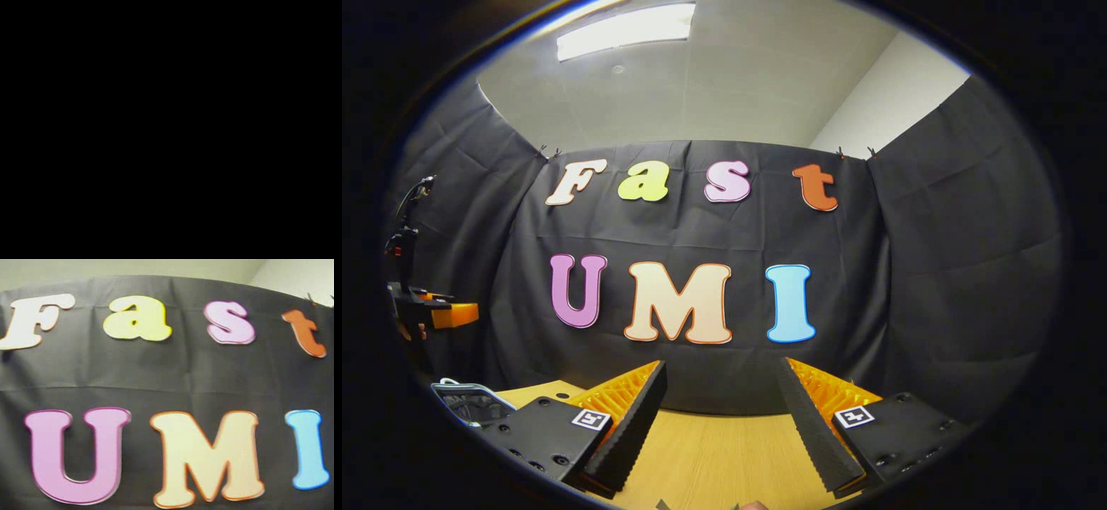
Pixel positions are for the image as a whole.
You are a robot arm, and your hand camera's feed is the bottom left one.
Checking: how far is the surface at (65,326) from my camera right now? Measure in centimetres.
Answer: 84.2
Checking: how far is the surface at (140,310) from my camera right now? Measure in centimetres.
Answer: 92.7
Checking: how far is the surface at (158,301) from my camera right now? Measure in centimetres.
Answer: 95.3
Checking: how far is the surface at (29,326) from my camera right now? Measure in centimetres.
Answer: 87.0
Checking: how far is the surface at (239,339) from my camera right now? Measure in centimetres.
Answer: 93.4
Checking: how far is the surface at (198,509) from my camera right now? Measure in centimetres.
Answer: 64.2
